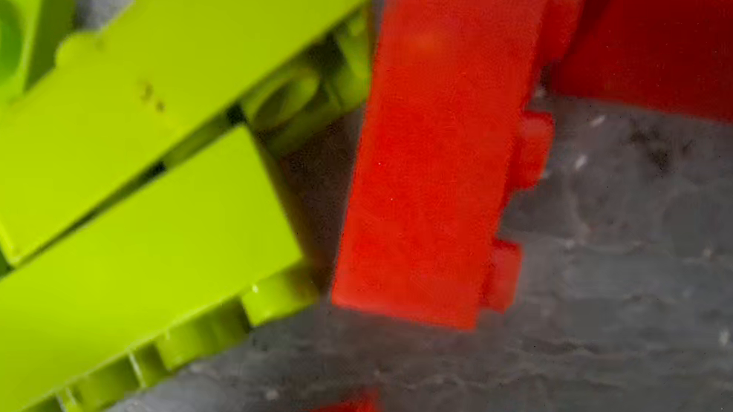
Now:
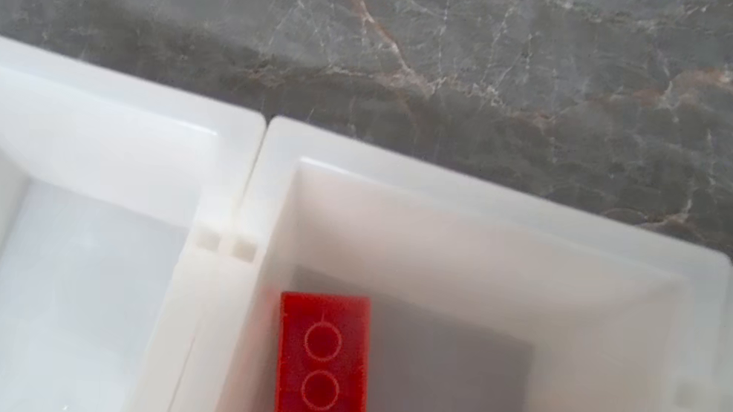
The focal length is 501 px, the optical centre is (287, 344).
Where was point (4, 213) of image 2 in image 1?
out of view
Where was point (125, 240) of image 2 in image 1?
out of view
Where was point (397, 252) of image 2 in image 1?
out of view
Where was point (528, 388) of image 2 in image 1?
out of view
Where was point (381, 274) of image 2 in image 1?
out of view
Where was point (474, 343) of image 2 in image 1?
out of view
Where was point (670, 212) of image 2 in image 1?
out of view
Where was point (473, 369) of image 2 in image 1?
out of view
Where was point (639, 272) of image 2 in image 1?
out of view
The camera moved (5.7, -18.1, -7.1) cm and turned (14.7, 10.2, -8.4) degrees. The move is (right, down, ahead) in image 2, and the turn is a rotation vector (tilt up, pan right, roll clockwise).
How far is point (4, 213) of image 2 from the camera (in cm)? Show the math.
Match in image 1: out of view, so can't triangulate
Depth ≈ 20.4 cm
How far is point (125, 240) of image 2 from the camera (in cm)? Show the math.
Match in image 1: out of view, so can't triangulate
Depth ≈ 20.9 cm
